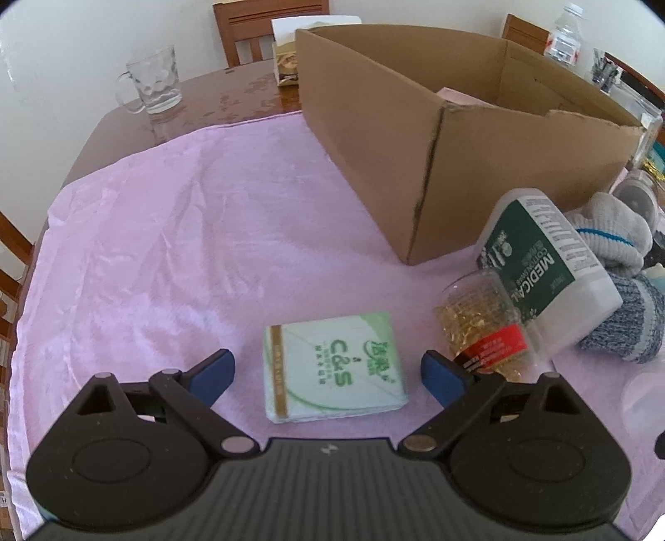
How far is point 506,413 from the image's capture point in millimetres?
81

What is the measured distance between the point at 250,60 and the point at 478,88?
32.67 inches

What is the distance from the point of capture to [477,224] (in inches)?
6.80

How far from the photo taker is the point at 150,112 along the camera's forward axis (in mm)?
369

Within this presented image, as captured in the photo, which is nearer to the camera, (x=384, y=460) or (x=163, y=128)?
(x=384, y=460)

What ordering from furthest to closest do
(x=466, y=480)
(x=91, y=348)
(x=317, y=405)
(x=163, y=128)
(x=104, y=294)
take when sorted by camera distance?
1. (x=163, y=128)
2. (x=104, y=294)
3. (x=91, y=348)
4. (x=317, y=405)
5. (x=466, y=480)

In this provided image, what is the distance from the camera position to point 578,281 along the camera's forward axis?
105 millimetres

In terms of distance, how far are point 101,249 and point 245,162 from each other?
0.482 feet

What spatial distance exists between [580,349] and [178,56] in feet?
3.896

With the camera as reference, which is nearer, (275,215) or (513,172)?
(513,172)

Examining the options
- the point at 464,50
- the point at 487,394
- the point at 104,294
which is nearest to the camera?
the point at 487,394

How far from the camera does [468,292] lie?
136 mm

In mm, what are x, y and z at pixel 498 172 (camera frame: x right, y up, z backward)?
(88, 55, -136)

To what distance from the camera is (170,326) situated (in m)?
0.164

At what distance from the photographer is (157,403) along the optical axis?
81mm

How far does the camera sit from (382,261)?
0.190 metres

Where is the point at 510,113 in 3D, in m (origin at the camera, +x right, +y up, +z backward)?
(0.080, 0.074, -0.106)

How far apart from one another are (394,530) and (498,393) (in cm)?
5.8

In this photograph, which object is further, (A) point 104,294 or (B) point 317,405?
(A) point 104,294

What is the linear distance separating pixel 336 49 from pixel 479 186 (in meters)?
0.127

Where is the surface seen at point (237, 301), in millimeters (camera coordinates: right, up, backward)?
(-53, -13, -174)

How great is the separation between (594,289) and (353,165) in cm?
17.3

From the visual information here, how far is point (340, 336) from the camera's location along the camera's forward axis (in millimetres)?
141
